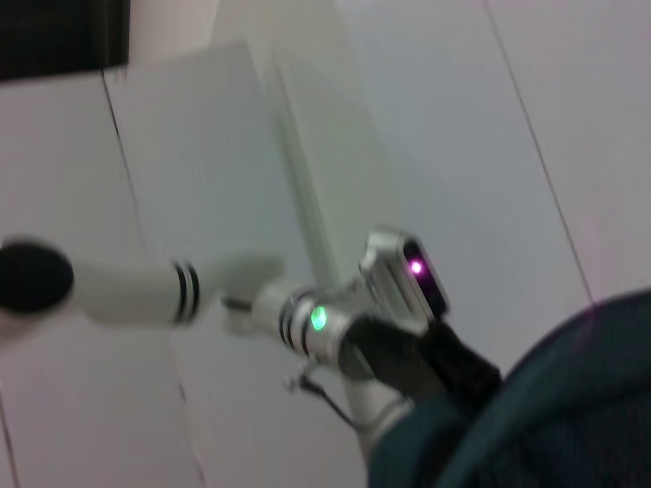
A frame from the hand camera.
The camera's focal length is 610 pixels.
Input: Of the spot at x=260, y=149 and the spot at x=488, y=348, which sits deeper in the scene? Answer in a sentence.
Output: It's the spot at x=260, y=149.
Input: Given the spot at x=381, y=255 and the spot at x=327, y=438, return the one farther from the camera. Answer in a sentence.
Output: The spot at x=327, y=438 is deeper.
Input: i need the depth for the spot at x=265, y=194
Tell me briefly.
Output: Looks like 1.41 meters.
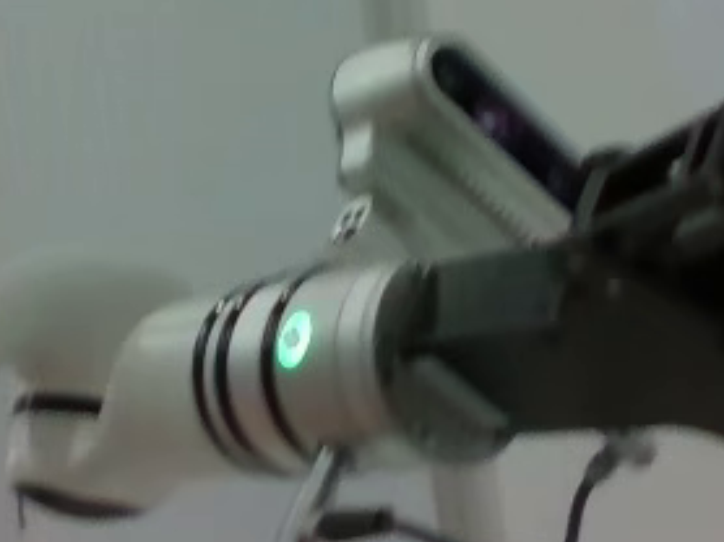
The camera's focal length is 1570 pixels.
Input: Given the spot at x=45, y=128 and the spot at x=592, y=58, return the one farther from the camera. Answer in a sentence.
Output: The spot at x=45, y=128 is deeper.
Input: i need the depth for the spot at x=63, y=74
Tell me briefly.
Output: Looks like 1.34 meters.
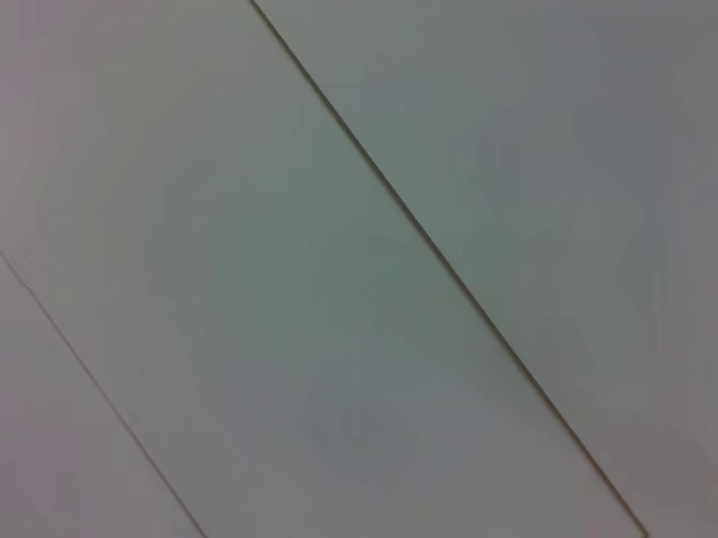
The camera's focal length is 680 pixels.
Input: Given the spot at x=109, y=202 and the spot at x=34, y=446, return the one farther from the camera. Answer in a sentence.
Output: The spot at x=34, y=446 is deeper.
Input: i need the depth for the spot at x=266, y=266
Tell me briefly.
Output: Looks like 0.46 meters.
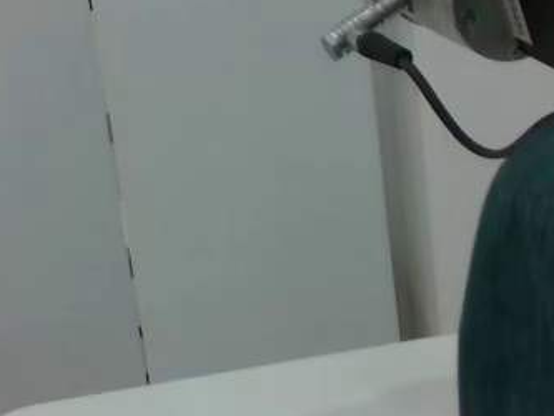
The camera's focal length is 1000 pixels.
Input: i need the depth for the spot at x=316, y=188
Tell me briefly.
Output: Looks like 1.28 meters.
